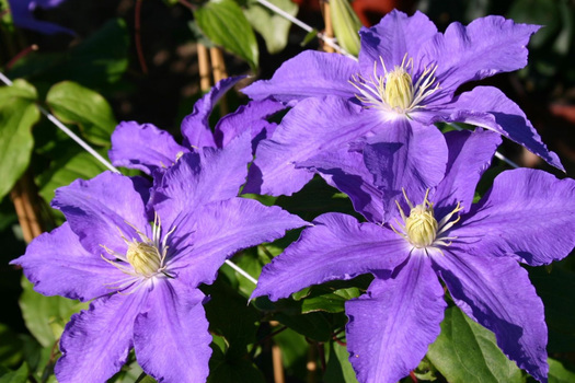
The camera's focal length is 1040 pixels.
Input: Figure out whether the thin white wire at pixel (496, 152) or the purple petal at pixel (331, 255) is nearer the camera.
Output: the purple petal
Input: I'd like the distance from the camera to the flower center at pixel (395, 88).
Output: 46.0 cm
Input: In the actual world, the purple clematis flower at pixel (392, 94) is how far from the thin white wire at pixel (496, 152)?
Output: 6.2 cm
Input: In this picture, how far from the camera is the purple clematis flower at pixel (392, 94)?
Output: 45.9 cm
Input: What is the direct line distance between the flower center at pixel (395, 88) and the purple petal at pixel (331, 255)?
Output: 8.7 cm
